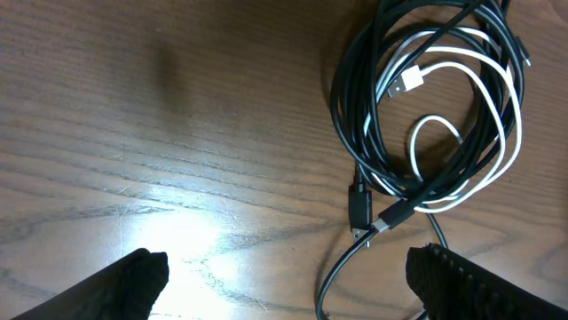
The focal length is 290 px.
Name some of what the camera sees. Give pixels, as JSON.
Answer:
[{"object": "shorter white cord", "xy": [434, 118]}]

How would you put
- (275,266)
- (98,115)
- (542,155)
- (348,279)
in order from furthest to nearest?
(542,155)
(348,279)
(275,266)
(98,115)

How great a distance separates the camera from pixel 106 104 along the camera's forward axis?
150 millimetres

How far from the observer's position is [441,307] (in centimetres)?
8.3

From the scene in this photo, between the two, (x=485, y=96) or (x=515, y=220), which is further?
(x=515, y=220)

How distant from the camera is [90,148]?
6.01 inches

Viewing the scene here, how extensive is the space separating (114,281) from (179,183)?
9.9 centimetres

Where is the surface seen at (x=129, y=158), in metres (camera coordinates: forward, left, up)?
(0.159, 0.087, 0.001)

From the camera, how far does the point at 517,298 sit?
60 mm

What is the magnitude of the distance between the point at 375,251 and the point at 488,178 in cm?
10.6

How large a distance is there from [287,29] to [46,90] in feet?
0.424

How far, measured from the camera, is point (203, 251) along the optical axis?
184 mm

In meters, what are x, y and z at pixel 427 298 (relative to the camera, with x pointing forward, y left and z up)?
(0.091, -0.045, -0.044)

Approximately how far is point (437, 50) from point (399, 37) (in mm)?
29

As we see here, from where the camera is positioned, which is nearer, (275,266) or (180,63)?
(180,63)

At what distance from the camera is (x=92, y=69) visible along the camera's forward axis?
145mm

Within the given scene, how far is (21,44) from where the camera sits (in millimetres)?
135

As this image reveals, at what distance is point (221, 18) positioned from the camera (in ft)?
0.513
